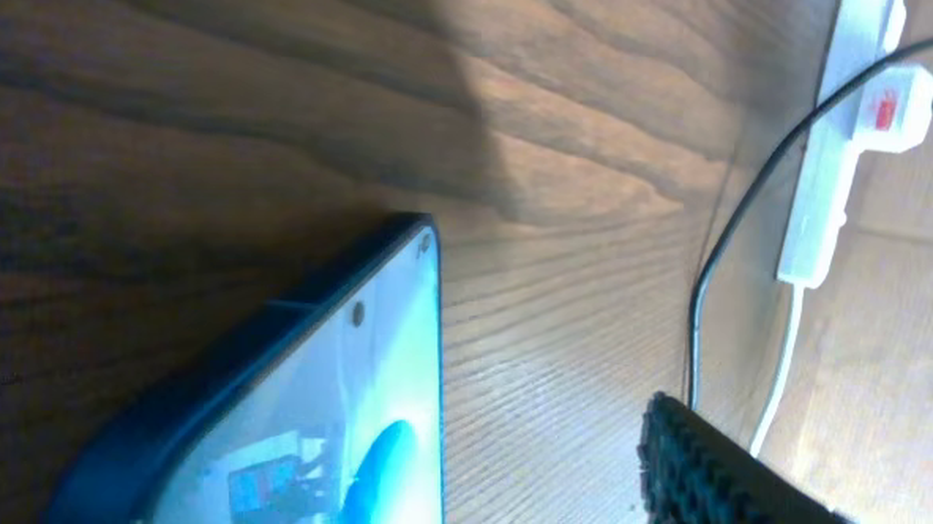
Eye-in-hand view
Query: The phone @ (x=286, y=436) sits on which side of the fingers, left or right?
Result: left
